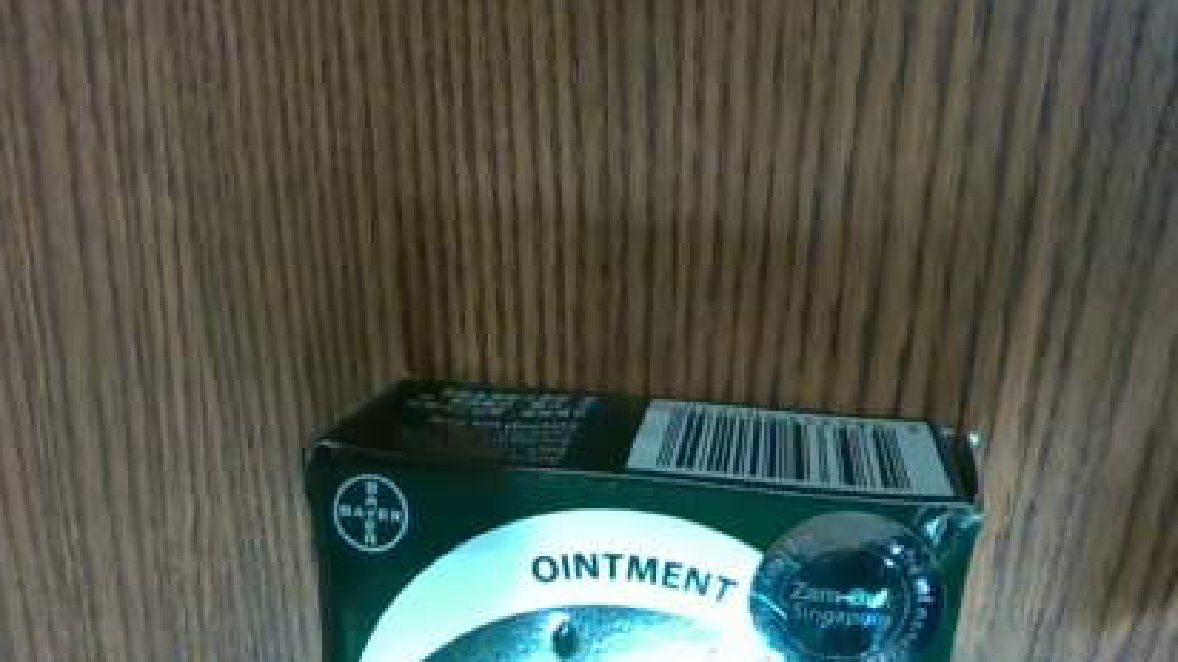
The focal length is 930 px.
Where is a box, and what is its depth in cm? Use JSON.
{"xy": [640, 583], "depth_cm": 8.8}
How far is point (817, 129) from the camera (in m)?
0.097
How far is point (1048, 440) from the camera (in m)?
0.104
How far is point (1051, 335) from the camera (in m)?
0.100
